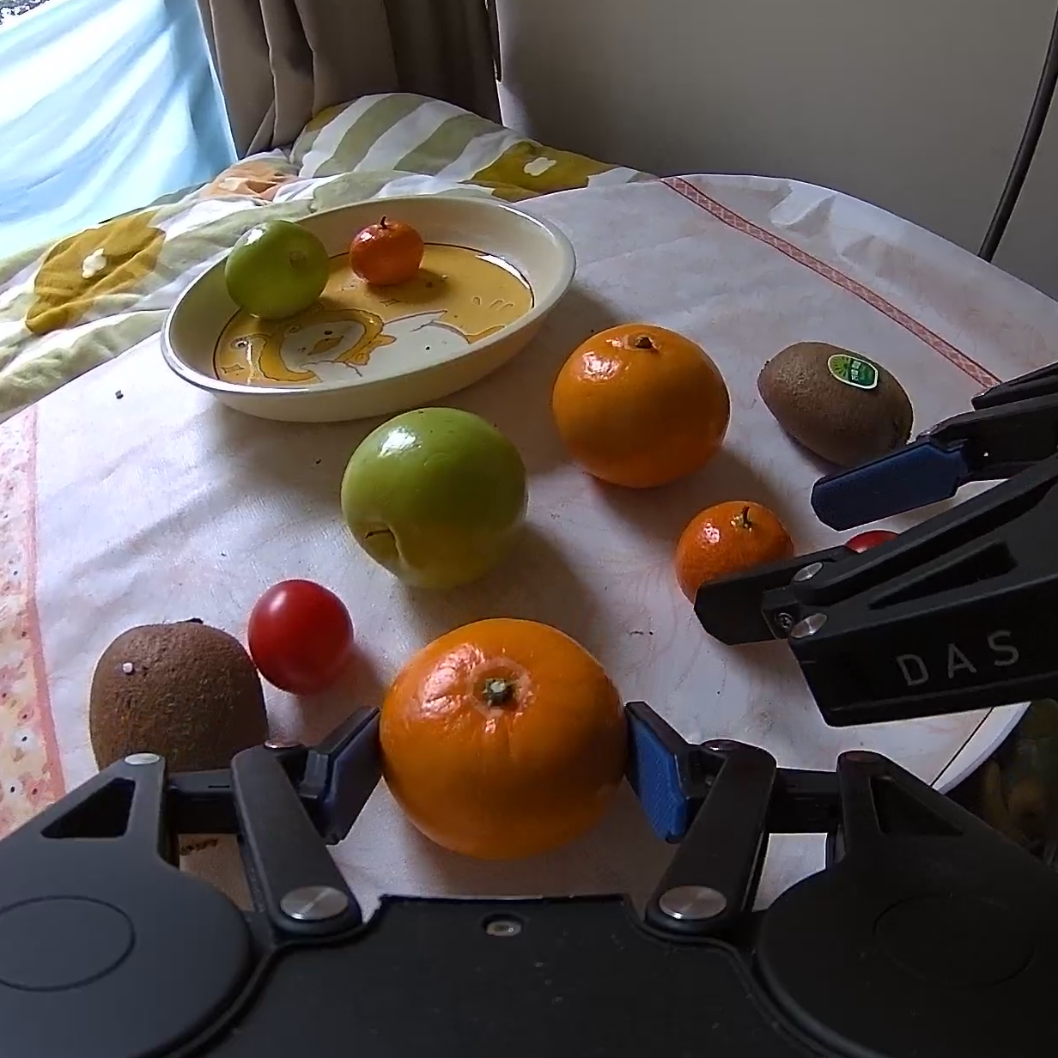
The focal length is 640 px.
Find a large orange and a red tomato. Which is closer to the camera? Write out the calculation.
Large orange: pixel (501, 734), depth ~ 12.3 cm
Red tomato: pixel (300, 635), depth ~ 17.2 cm
Compare the depths: 12.3 < 17.2
Answer: large orange
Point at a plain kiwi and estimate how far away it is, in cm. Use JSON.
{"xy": [175, 696], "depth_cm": 14.3}
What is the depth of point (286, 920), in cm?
5.8
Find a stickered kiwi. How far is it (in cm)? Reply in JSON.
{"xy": [836, 404], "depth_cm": 21.1}
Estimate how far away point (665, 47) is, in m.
0.79
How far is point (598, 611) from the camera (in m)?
0.20
